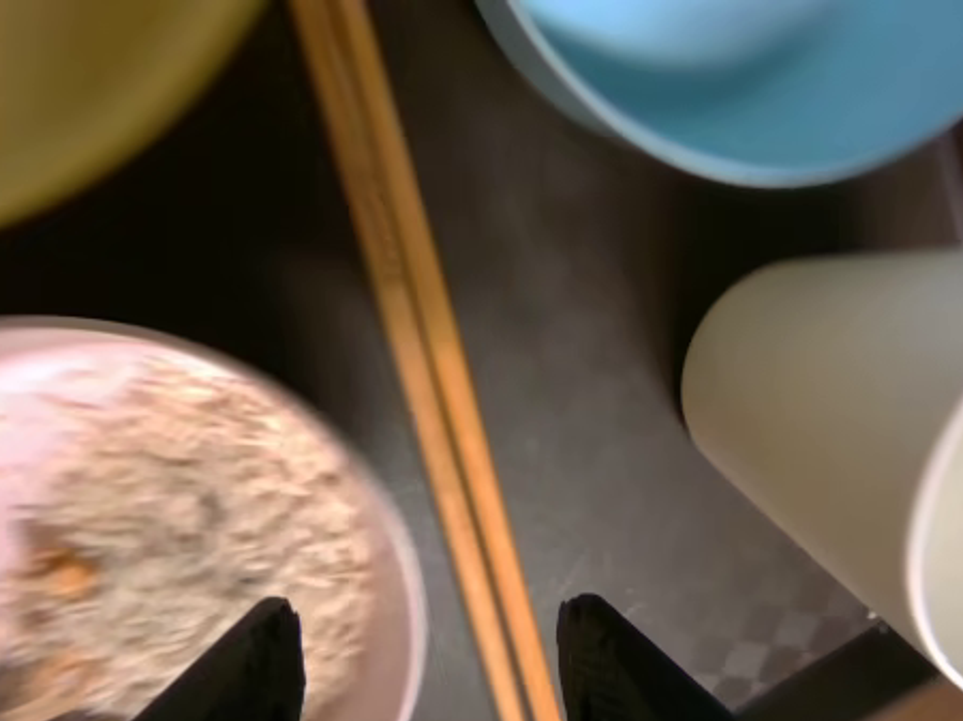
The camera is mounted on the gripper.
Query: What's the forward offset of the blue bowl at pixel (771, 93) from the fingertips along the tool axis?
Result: Along where the gripper points, the separation between its tips and the blue bowl is 3.3 inches.
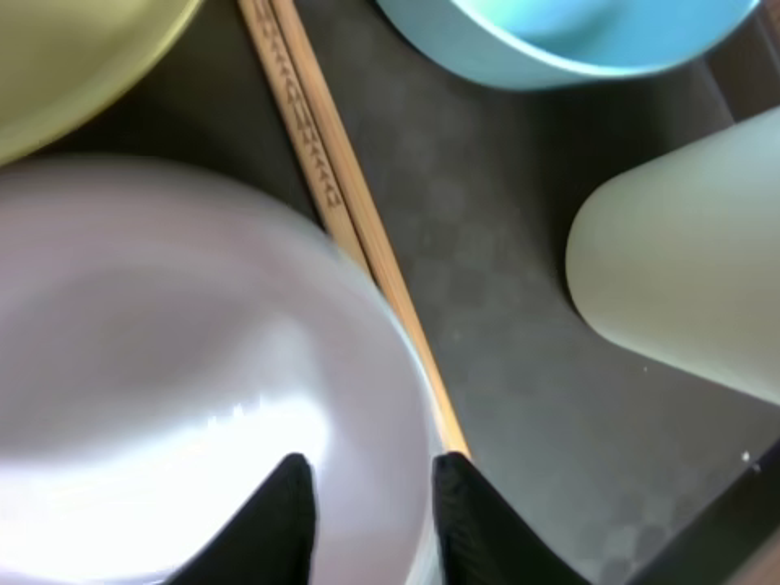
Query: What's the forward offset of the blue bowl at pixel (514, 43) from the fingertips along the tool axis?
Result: Along where the gripper points, the separation between its tips and the blue bowl is 2.2 inches.
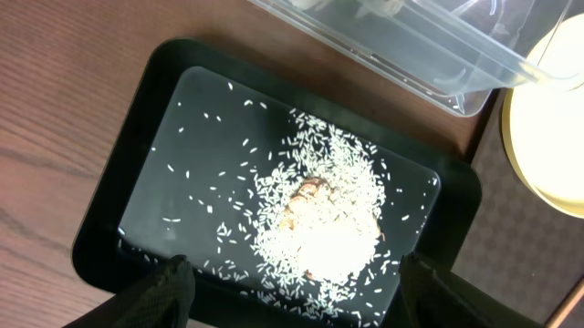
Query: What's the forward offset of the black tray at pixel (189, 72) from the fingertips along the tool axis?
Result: Along where the gripper points, the separation between its tips and the black tray is 6.9 inches.
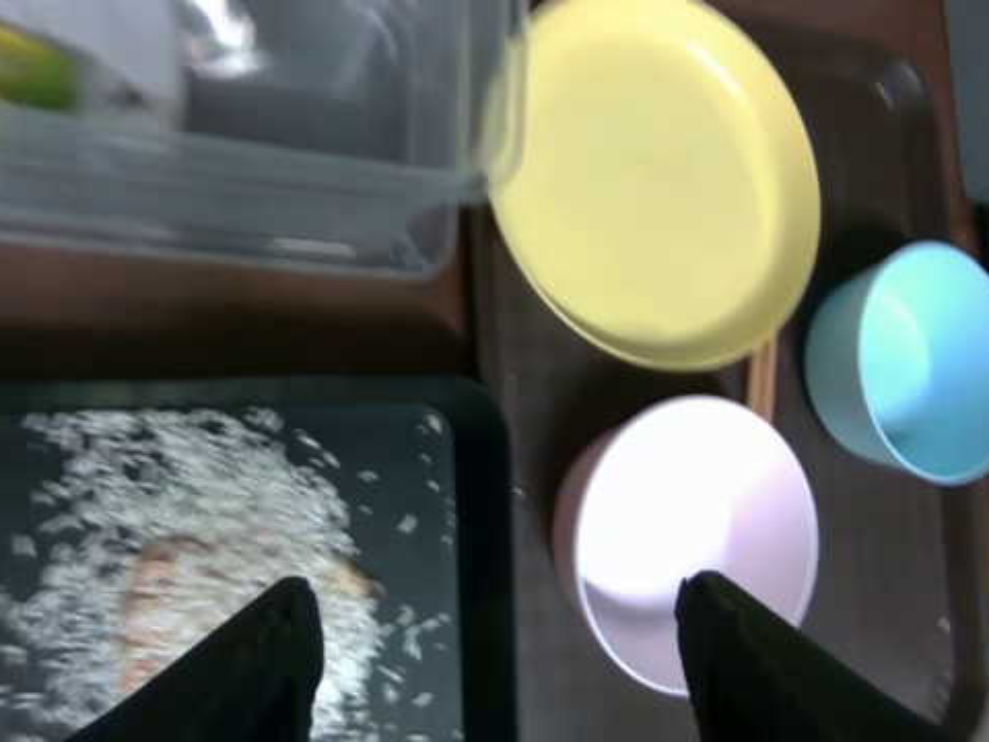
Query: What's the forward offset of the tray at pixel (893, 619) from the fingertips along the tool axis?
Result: Along where the gripper points, the separation between its tips and the tray at pixel (893, 619) is 7.9 inches.
